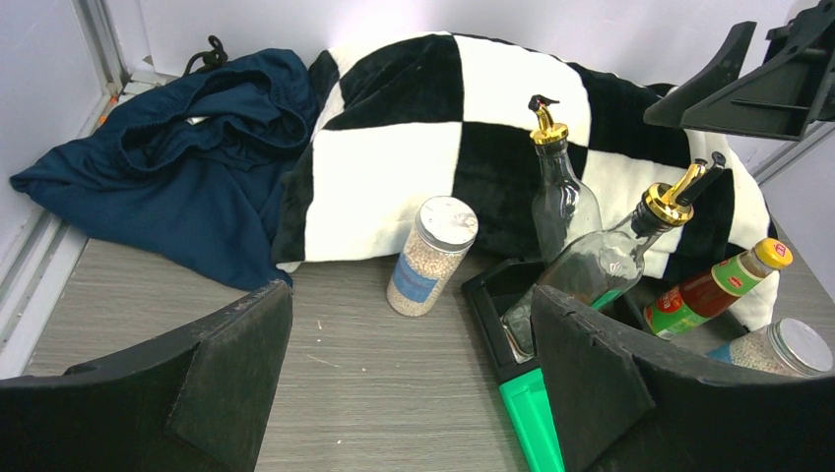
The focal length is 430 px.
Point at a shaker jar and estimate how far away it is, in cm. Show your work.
Location: (442, 235)
Edge pixels: (405, 247), (456, 267)
Apparent size = √((456 - 405)² + (267 - 247)²) = 55 px
Real size ≈ 5.3 cm
Distance from the camera = focal length × real size / apparent size = 430 × 5.3 / 55 = 41.4 cm
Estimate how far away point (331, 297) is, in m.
0.476
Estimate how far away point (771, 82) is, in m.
0.325
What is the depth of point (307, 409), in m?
0.403
